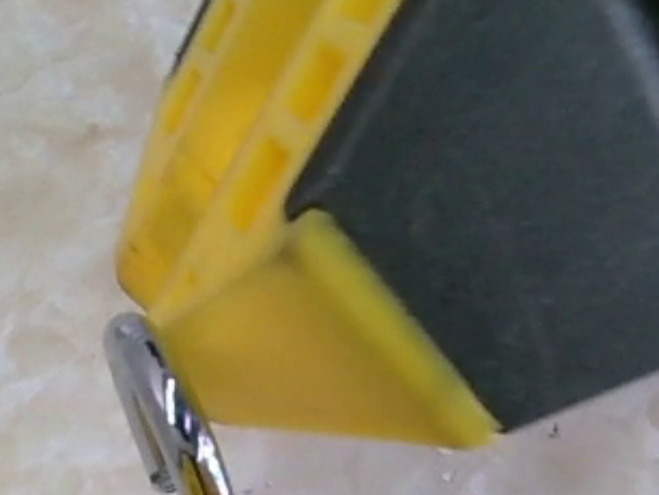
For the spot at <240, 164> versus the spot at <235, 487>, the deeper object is the spot at <235, 487>.
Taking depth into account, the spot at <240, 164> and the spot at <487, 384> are 3.5 centimeters apart.
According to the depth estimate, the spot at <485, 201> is 7.7 centimeters from the camera.
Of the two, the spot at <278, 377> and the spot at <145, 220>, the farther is the spot at <145, 220>.
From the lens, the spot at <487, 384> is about 8.5 centimeters away.
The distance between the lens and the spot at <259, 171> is 8.8 centimeters.
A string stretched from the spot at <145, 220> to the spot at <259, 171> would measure 3.7 centimeters.
